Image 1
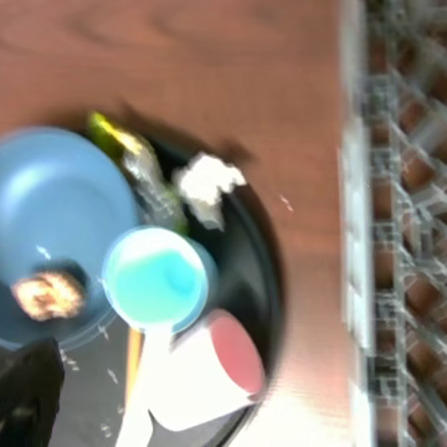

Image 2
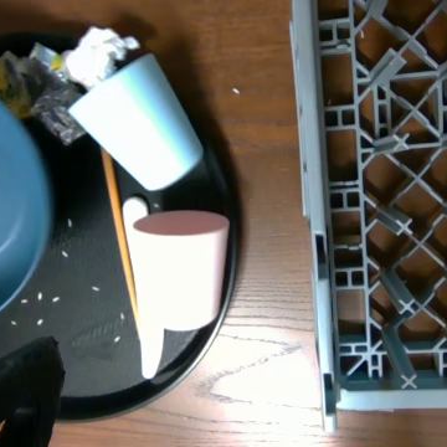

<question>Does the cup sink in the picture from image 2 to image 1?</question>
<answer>Yes</answer>
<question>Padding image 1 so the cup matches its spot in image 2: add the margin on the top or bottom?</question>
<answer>Bottom</answer>
